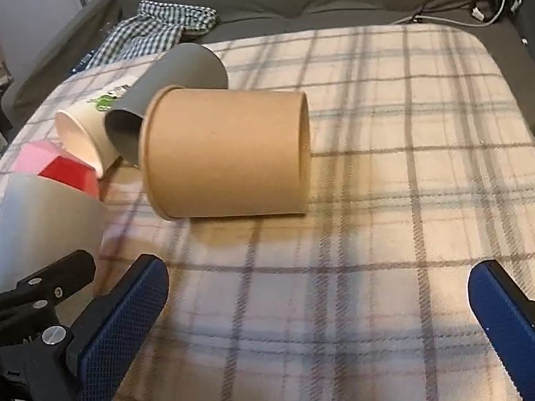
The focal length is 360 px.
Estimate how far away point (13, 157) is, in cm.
32.9
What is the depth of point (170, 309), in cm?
18.8
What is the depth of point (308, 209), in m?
0.230
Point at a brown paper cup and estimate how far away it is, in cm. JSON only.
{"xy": [214, 151], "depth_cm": 18.1}
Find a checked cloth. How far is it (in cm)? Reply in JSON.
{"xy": [325, 328], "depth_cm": 17.2}
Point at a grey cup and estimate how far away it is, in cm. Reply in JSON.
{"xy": [191, 67], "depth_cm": 26.9}
